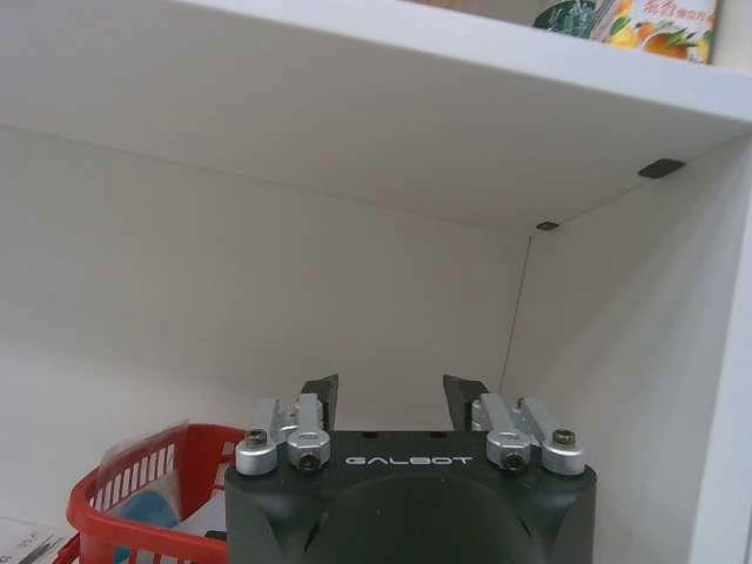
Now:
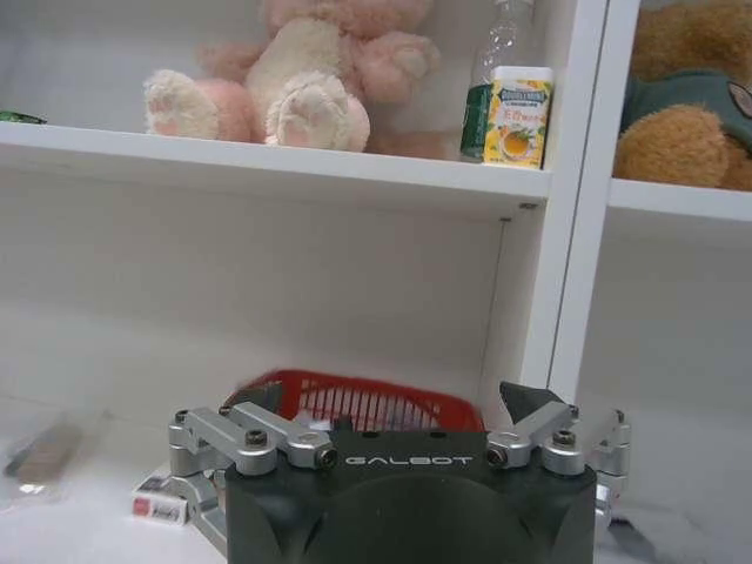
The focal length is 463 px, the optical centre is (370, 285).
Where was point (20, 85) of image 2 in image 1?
out of view
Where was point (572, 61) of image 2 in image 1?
out of view
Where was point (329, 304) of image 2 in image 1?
[278, 331]
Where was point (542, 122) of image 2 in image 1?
[709, 24]
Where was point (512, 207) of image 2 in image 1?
[616, 179]
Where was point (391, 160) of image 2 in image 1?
[476, 22]
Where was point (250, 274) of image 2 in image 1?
[164, 276]
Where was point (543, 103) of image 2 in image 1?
out of view
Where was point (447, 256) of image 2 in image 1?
[453, 277]
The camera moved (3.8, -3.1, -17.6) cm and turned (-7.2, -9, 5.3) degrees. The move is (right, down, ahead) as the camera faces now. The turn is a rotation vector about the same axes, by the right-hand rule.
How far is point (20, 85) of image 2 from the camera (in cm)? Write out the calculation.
Same point in image 1: out of view, so can't triangulate
Depth ≈ 62.8 cm
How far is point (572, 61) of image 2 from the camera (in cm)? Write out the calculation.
Same point in image 1: out of view, so can't triangulate
Depth ≈ 29.9 cm
